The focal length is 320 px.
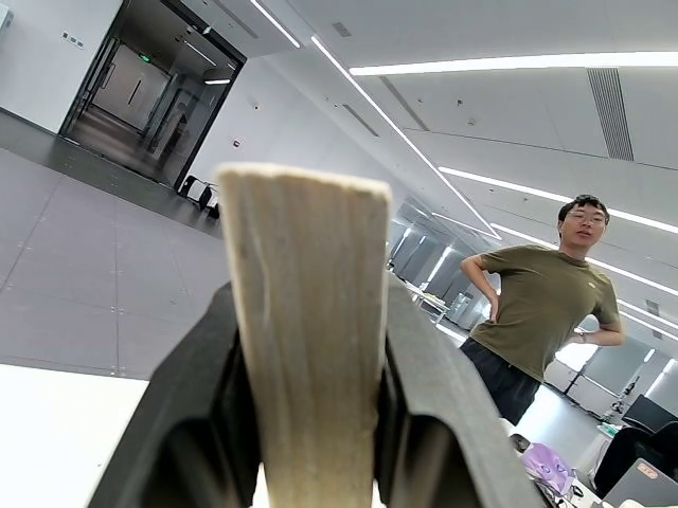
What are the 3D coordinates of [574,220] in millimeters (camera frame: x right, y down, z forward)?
(943, -186, 1270)

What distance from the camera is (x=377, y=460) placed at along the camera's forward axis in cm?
6.5

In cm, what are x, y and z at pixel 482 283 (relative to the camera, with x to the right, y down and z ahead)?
(64.6, 6.8, 141.7)

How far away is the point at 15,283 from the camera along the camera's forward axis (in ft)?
4.095

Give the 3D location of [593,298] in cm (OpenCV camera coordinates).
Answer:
(100.6, 12.3, 125.5)

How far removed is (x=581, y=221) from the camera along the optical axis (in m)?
1.257

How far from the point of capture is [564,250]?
1.307m

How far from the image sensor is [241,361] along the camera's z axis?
60 millimetres

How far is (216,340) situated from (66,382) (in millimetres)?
442

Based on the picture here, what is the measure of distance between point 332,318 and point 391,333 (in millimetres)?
13

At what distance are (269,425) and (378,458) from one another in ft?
0.075

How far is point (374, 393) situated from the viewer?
6.1cm

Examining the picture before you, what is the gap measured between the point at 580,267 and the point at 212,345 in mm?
1575

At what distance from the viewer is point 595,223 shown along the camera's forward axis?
123.9 cm

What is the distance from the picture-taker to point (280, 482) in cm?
6.8

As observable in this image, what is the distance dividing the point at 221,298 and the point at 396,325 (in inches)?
1.48

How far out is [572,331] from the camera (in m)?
1.277
